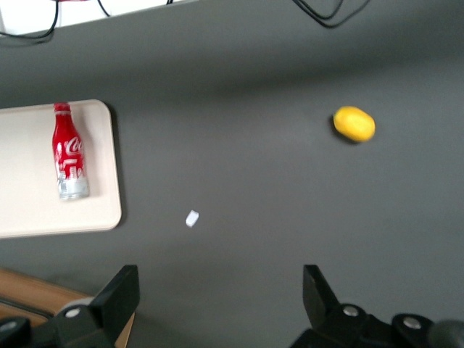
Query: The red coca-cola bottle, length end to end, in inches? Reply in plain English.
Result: Estimated 7.5 inches.
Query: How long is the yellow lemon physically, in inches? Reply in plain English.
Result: Estimated 3.2 inches.
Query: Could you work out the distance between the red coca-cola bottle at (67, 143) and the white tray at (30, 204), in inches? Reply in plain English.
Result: About 6.6 inches, straight-line.
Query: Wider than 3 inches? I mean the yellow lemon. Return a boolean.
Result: false
